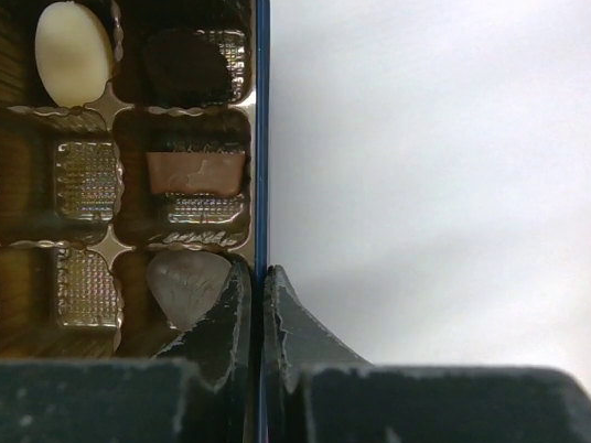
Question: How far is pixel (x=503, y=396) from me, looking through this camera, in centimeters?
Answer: 3.3 centimeters

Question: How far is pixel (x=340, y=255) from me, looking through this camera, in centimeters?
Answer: 23.9 centimeters

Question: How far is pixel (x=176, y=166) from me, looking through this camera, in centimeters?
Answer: 17.4 centimeters

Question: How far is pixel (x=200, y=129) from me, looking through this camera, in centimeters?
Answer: 17.3 centimeters

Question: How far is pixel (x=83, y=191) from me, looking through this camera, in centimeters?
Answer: 18.7 centimeters

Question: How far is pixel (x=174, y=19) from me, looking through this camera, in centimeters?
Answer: 16.9 centimeters

